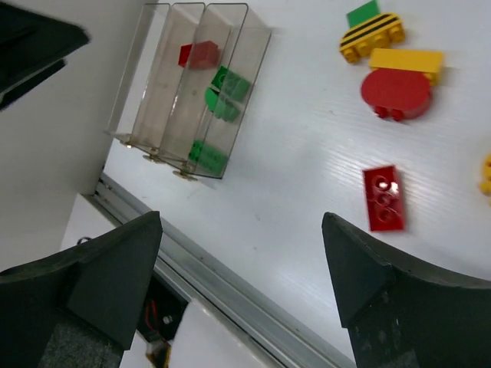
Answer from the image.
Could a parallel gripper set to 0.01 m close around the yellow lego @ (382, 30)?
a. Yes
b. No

b. No

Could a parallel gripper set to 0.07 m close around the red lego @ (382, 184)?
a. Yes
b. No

a. Yes

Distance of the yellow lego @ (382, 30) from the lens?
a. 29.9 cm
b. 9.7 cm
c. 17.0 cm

a. 29.9 cm

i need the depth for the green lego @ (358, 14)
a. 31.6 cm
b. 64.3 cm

a. 31.6 cm

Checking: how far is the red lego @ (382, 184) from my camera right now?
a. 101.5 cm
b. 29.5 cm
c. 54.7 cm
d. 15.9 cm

b. 29.5 cm

